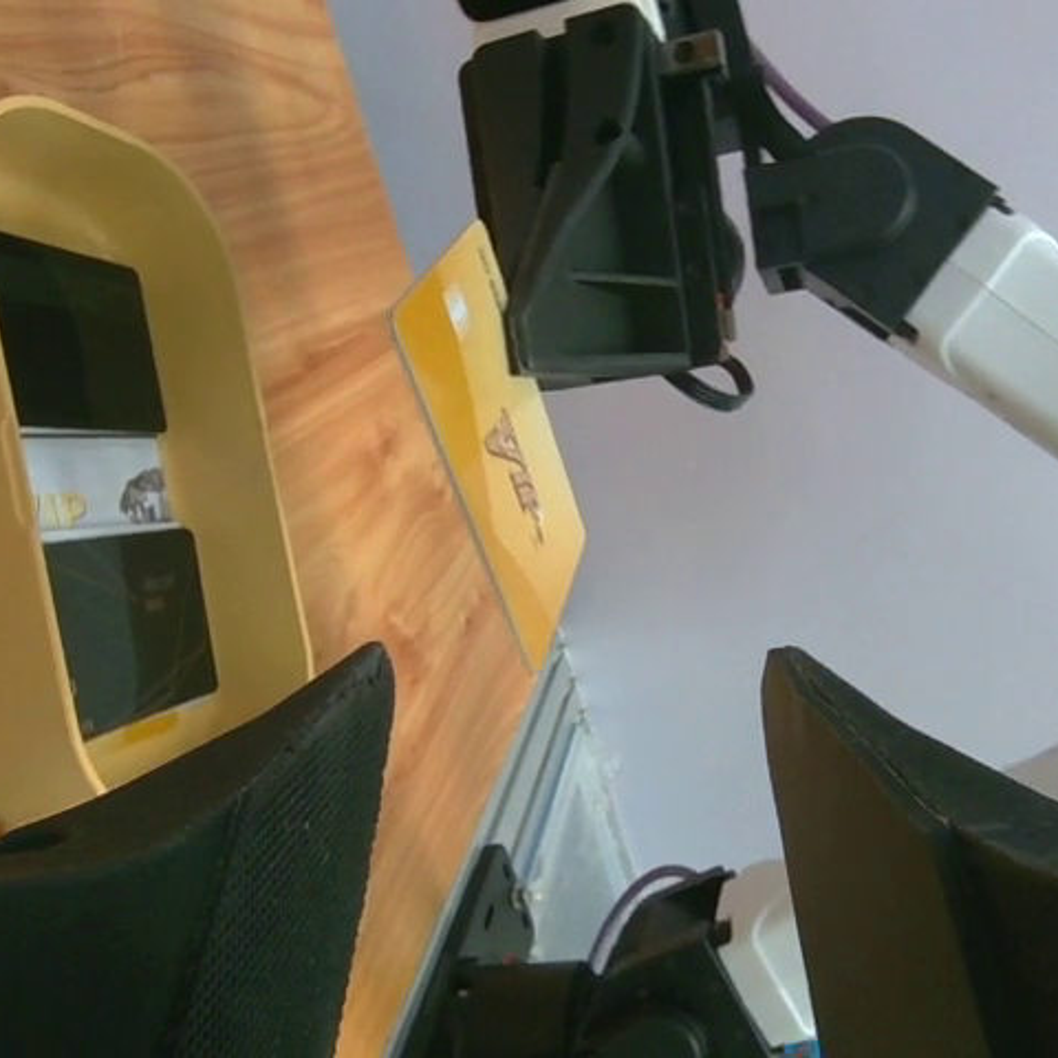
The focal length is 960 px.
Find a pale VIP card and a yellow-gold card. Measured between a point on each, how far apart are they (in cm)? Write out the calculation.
Pale VIP card: at (95, 474), depth ≈ 27.7 cm
Yellow-gold card: at (486, 408), depth ≈ 19.4 cm
Offset across the image ≈ 12.3 cm
Depth offset = 27.7 - 19.4 = 8.3 cm
Total distance = √(offset across the image² + depth offset²) = √(12.3² + 8.3²) = 14.8 cm
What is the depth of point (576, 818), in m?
0.675
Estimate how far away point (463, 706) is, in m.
0.522
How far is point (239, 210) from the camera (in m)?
0.386
